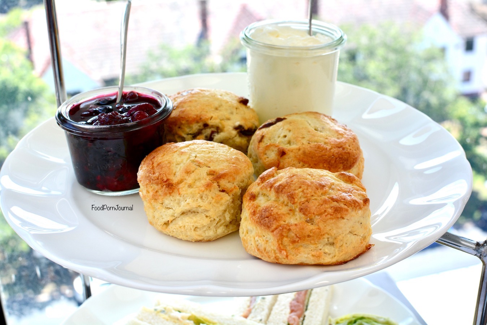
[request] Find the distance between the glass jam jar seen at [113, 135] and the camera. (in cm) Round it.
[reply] 41 centimetres
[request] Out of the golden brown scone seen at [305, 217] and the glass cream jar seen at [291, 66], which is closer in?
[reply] The golden brown scone
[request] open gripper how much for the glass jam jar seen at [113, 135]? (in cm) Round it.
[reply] 7 centimetres
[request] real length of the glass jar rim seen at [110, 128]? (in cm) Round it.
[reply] 7 centimetres
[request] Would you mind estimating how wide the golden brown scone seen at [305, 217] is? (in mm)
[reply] 66 millimetres
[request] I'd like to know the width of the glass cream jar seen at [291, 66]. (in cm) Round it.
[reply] 8 centimetres
